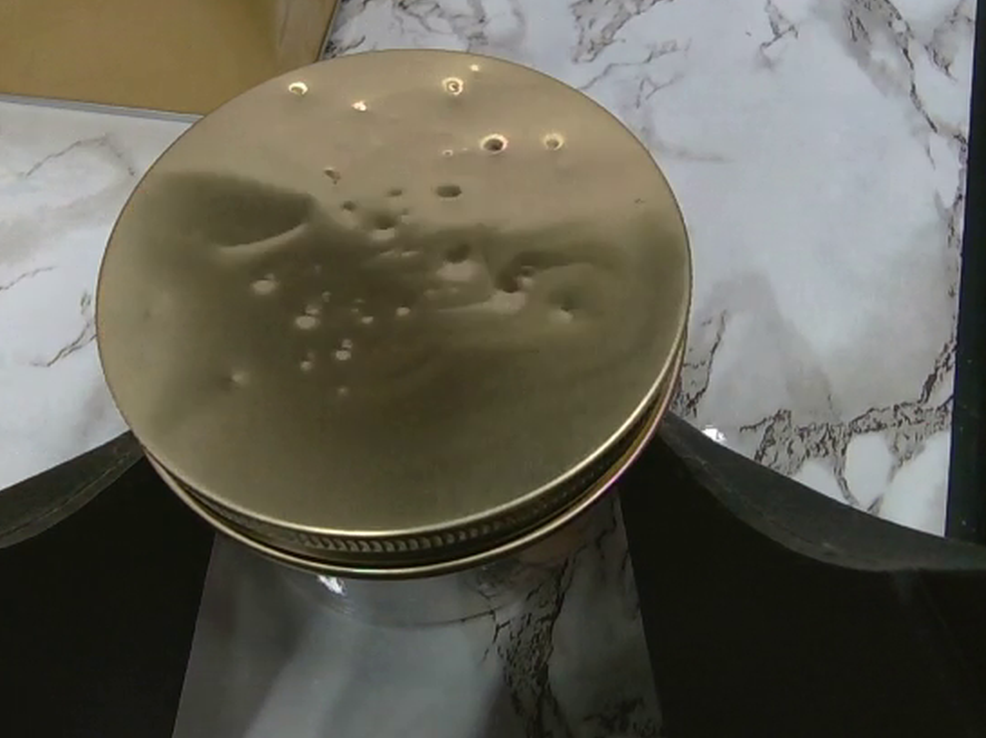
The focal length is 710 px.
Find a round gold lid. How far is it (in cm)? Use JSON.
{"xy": [393, 286], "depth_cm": 9.3}
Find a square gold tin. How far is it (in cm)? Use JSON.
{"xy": [4, 0], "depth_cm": 17.1}
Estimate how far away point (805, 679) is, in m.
0.068
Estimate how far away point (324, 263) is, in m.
0.095
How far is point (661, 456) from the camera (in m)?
0.114
